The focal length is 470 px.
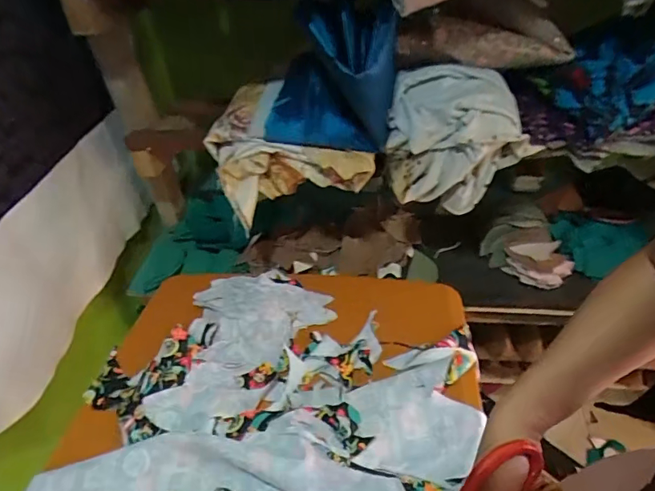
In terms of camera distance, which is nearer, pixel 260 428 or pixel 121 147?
pixel 260 428

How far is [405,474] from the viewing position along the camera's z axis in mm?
483

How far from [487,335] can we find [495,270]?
17.2cm

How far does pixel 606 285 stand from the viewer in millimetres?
390

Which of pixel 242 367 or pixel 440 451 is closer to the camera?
pixel 440 451

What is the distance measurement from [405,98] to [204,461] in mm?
527

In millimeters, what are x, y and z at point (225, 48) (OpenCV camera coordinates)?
(-183, -355, 842)

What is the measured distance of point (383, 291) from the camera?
27.21 inches

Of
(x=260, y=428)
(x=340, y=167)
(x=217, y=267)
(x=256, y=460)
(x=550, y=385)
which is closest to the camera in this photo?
(x=550, y=385)

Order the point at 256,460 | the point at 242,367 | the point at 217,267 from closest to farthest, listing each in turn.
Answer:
the point at 256,460 → the point at 242,367 → the point at 217,267

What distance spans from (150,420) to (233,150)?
375mm

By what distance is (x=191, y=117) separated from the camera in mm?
977

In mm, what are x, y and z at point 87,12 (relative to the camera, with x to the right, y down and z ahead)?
(-347, -339, 683)

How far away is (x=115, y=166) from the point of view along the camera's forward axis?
3.014 ft

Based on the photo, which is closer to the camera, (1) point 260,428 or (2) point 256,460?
(2) point 256,460

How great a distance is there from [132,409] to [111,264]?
0.425 m

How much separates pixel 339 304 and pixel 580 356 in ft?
1.160

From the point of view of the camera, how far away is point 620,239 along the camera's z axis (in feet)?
2.659

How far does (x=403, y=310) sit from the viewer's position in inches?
26.92

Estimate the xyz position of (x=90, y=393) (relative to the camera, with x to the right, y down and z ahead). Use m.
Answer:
(-0.299, 0.187, 0.598)

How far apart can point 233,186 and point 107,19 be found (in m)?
0.302

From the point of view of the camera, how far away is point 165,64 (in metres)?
0.952

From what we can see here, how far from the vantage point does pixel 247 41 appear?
0.799 metres
